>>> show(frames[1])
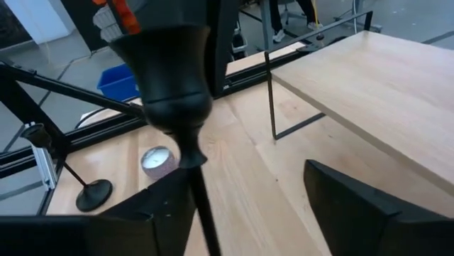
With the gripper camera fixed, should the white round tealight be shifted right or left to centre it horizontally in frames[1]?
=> Right
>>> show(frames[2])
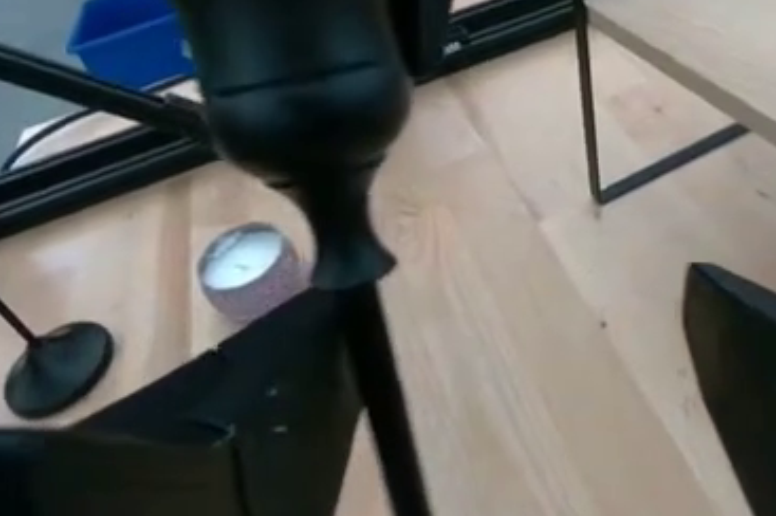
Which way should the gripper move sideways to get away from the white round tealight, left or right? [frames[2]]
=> Right
